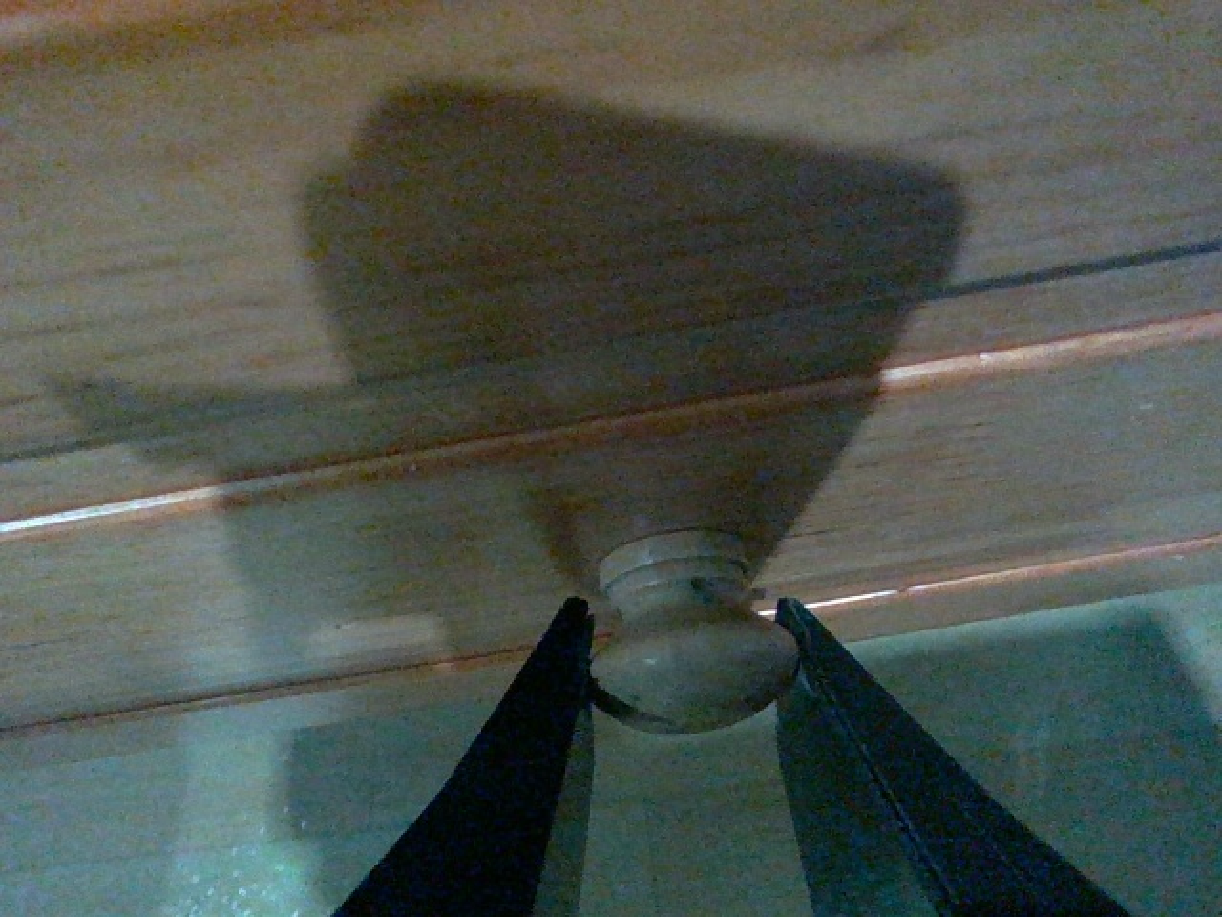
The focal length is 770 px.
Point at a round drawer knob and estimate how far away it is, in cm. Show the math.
Location: (692, 665)
Endpoints: (647, 537), (720, 726)
Size in pixels = √((720 - 647)² + (726 - 537)²) = 203 px
Actual size ≈ 2.3 cm
Distance = focal length × actual size / size in pixels = 770 × 2.3 / 203 = 8.7 cm
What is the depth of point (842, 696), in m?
0.078
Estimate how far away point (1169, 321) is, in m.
0.068
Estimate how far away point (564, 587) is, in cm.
10.2
